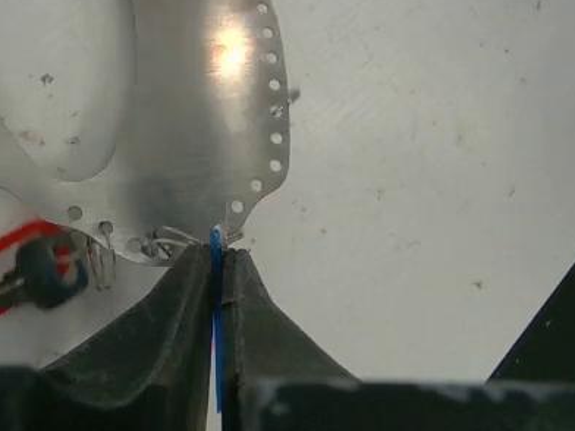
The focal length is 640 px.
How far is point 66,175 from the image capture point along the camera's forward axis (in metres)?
0.210

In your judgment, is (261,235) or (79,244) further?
(261,235)

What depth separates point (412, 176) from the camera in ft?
0.944

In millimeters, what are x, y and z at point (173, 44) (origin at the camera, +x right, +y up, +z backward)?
(-41, 62, -226)

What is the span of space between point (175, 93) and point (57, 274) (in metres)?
0.075

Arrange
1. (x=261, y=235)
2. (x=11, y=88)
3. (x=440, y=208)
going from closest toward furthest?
(x=11, y=88), (x=261, y=235), (x=440, y=208)

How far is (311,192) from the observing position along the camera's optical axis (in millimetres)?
261

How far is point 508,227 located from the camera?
0.318 meters

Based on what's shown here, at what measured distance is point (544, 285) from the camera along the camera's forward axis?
13.00 inches

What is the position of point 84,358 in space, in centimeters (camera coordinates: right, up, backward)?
(-2.6, -1.8, -8.0)

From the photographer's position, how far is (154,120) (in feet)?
0.727

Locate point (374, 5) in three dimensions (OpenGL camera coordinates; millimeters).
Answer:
(38, 93, -280)

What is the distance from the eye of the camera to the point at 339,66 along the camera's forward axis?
269 mm

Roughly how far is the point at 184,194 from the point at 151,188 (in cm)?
1.1

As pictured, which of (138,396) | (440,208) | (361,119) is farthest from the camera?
(440,208)

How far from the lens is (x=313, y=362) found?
8.3cm

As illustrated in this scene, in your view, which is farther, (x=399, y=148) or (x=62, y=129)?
(x=399, y=148)

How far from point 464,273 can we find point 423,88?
0.087 metres

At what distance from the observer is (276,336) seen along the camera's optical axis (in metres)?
0.091

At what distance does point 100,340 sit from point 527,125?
0.288 meters

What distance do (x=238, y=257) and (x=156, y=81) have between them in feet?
0.368

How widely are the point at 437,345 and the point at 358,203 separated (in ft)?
0.251

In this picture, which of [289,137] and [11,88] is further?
[289,137]
